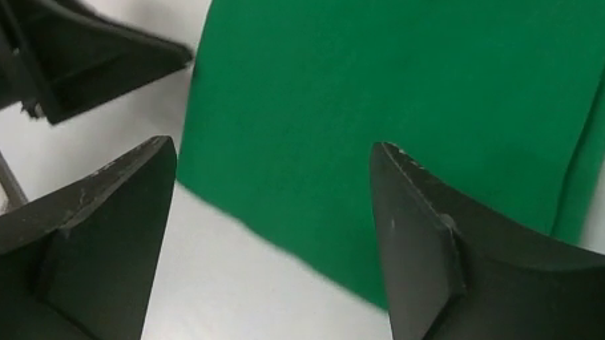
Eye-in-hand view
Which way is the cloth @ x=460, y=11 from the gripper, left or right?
Right.
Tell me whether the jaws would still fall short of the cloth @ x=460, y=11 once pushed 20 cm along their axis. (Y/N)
N.
